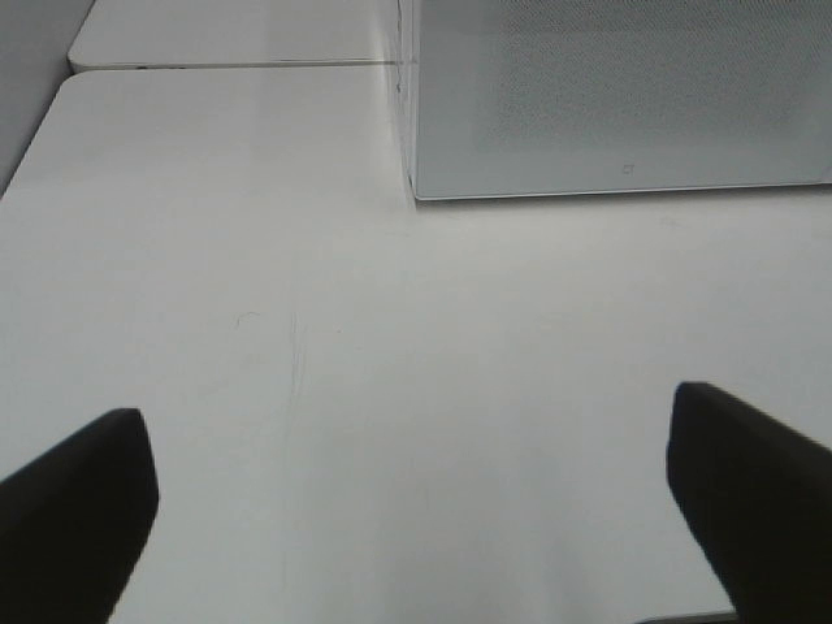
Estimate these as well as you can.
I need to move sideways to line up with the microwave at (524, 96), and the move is 8.7 cm to the right.
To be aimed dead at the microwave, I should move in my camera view up.
